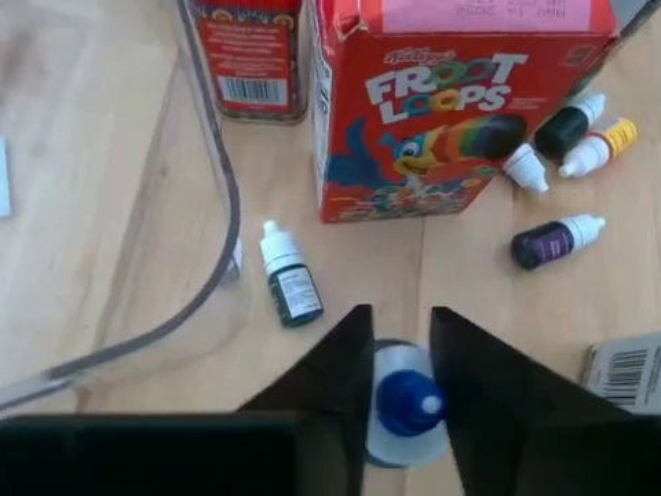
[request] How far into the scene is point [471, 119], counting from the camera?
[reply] About 0.142 m.
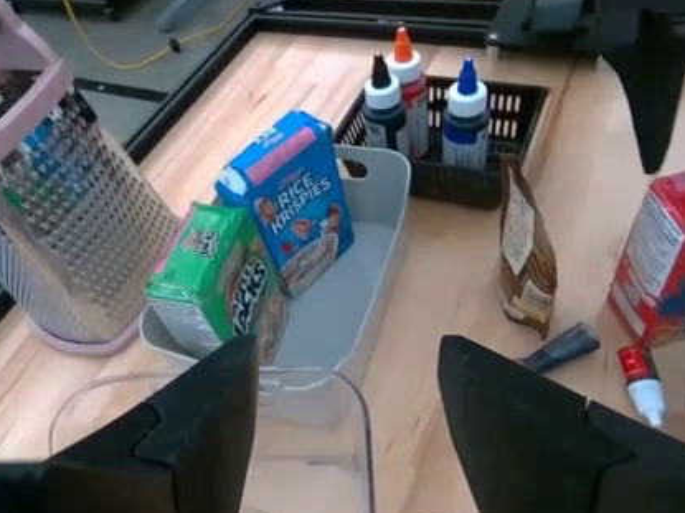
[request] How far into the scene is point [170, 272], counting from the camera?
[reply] About 0.295 m.
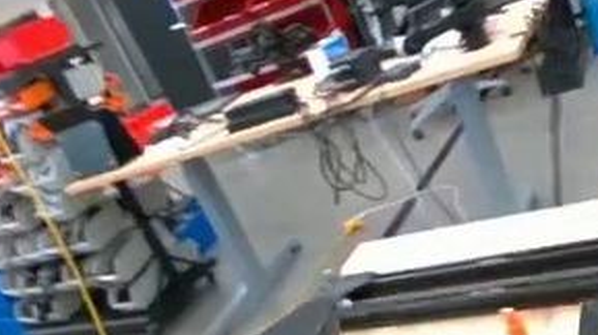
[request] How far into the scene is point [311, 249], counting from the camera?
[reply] About 3.115 m.
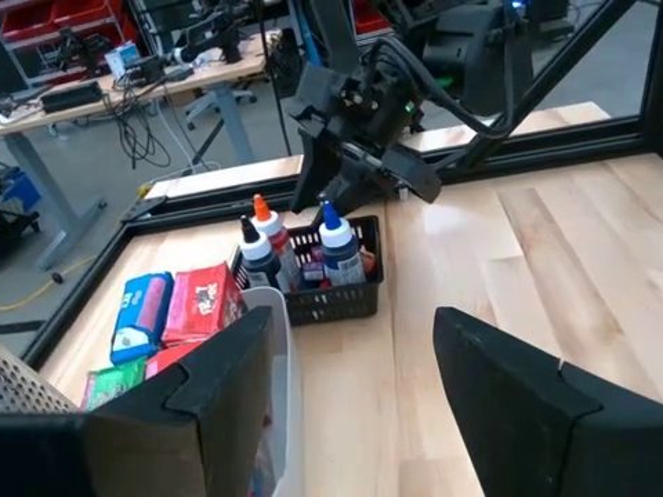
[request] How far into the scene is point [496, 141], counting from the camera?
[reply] About 0.568 m.
